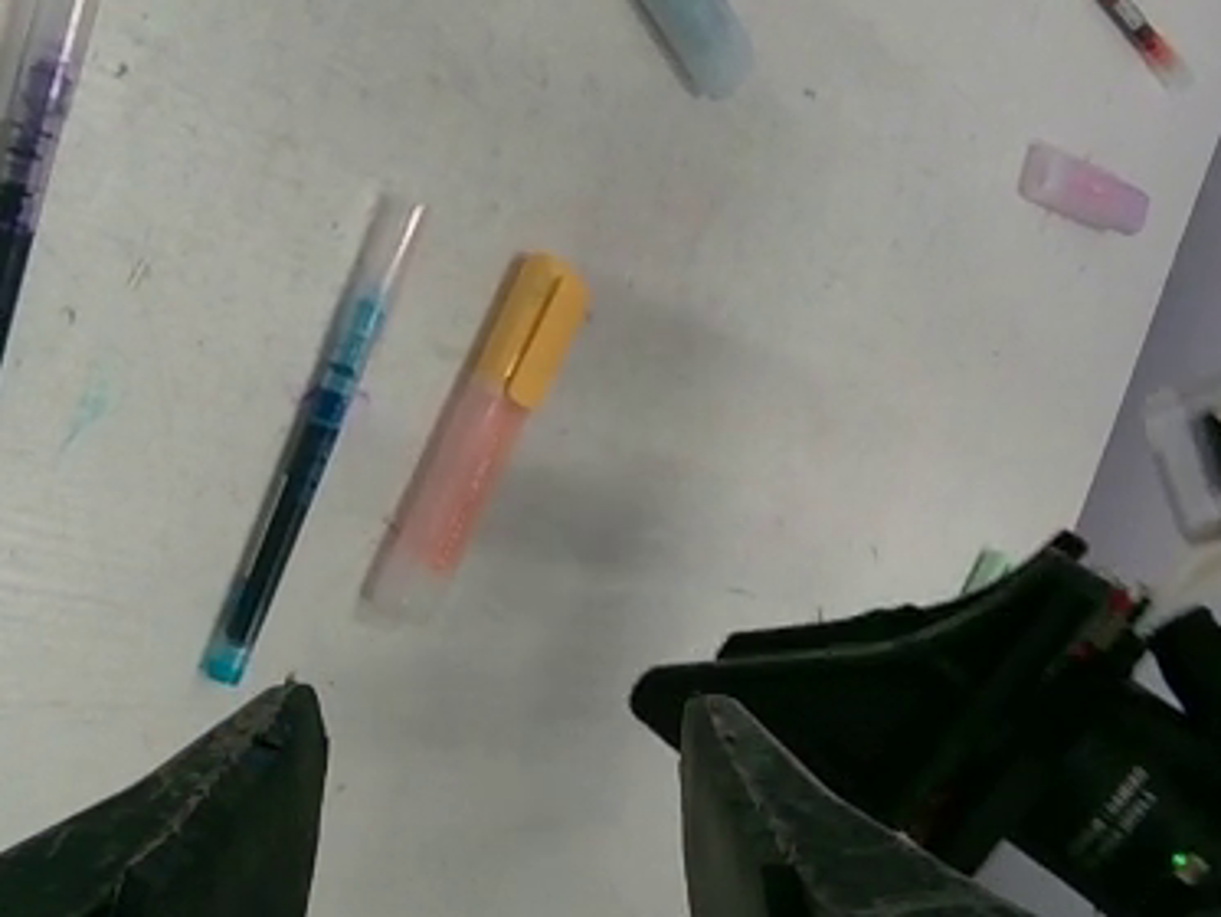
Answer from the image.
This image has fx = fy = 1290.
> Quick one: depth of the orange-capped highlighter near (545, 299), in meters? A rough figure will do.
0.38 m.
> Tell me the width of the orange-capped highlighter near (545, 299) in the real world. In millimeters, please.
24 mm.
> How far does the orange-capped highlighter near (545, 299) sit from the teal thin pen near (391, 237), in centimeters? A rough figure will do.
5 cm.
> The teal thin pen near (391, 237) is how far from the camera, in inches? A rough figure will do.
14 in.
